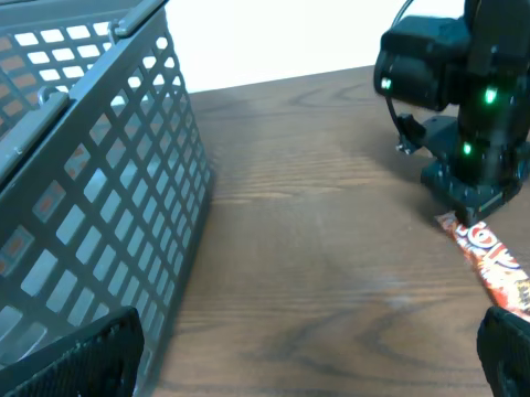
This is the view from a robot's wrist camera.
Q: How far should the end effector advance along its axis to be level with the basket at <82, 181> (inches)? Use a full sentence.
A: For the fingertips to be even with the basket at <82, 181>, the arm must advance 6 inches.
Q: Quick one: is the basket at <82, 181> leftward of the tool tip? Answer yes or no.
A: yes
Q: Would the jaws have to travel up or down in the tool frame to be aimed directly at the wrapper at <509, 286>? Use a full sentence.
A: In the gripper's frame, pointing straight at the wrapper at <509, 286> requires the gripper to move down.
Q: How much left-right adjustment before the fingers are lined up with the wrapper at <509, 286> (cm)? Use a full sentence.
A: Measured sideways from the fingers, the position of the wrapper at <509, 286> is 21 centimetres right.
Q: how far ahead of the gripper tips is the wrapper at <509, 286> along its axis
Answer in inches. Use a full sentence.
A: Counting only the direction the gripper points, the wrapper at <509, 286> is ahead of the jaw tips by 9 inches.
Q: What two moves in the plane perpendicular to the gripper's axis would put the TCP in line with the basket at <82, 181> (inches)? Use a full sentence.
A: Aligning the claw with the basket at <82, 181> in the gripper's own frame takes 6 inches left and 1 inch down.
